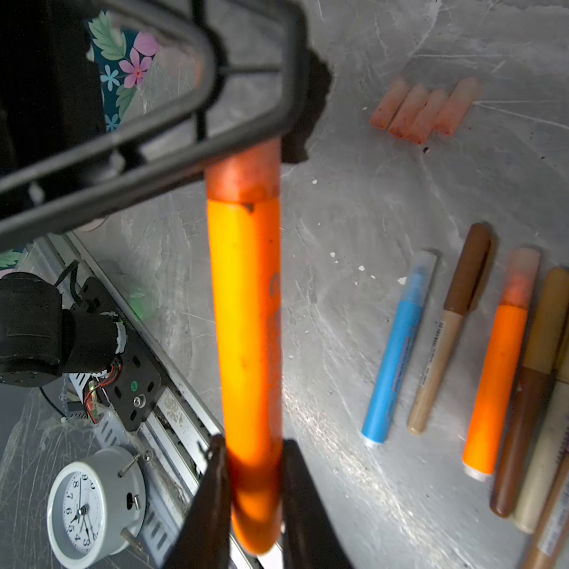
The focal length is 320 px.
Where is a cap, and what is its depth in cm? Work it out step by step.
Location: (472, 271)
Edges: (457, 313), (486, 225)
Span in pixels = √((486 - 457)² + (313 - 225)²) = 93 px
Actual span ≈ 5.7 cm
Distance = focal length · actual span / span in pixels = 320 · 5.7 / 93 = 19.6 cm
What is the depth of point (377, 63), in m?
0.288
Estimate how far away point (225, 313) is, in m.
0.068
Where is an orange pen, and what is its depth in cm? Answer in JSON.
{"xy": [497, 378], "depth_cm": 19.1}
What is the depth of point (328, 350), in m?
0.255
